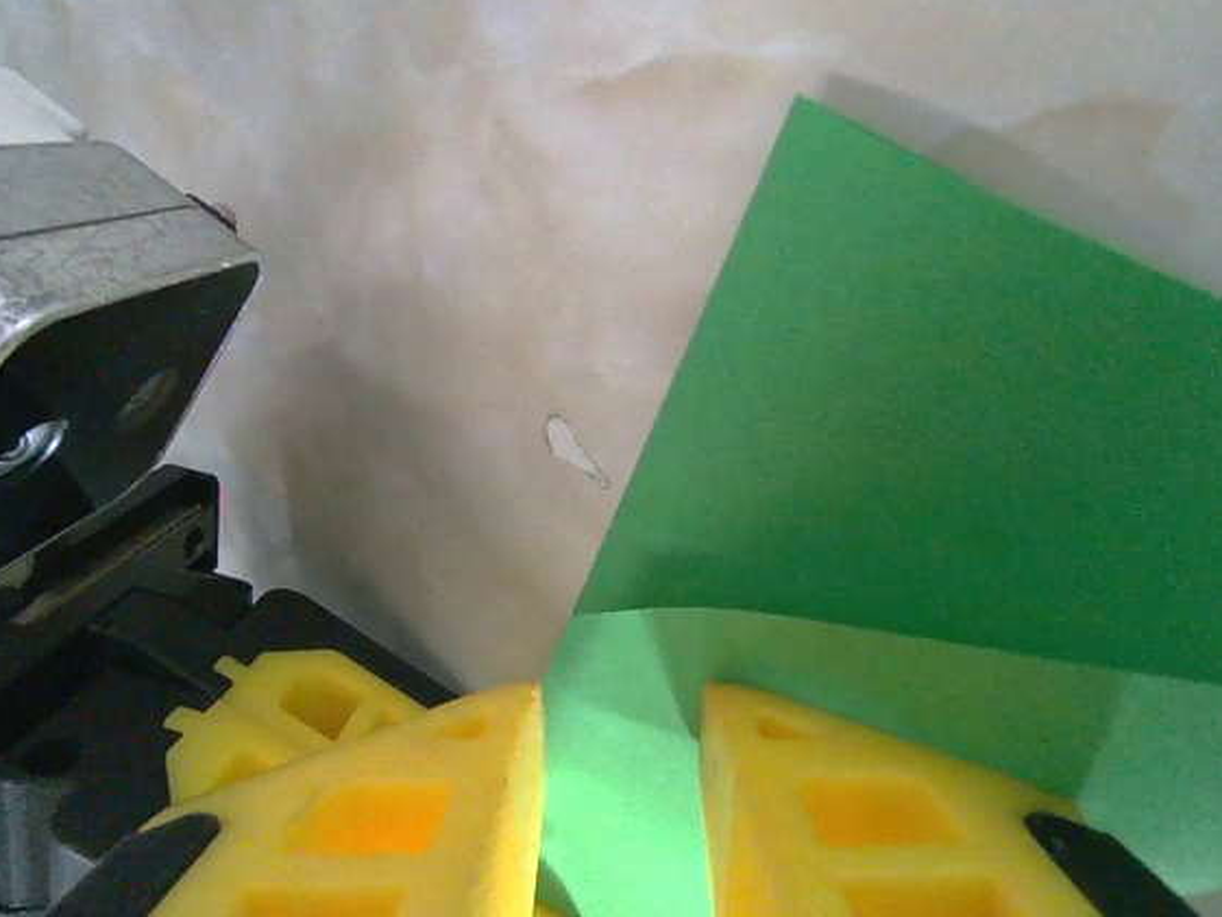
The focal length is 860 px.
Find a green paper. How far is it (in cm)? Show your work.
Position in the image: (955, 425)
Opposite edges: (948, 639), (998, 200)
Size in pixels = √((998 − 948)² + (639 − 200)²) = 442 px
Physical size ≈ 4.0 cm
Depth = focal length × physical size ÷ size in pixels = 860 × 4.0 ÷ 442 = 7.8 cm
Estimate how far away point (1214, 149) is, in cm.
6.4
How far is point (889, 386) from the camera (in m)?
0.080
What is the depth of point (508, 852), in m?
0.068
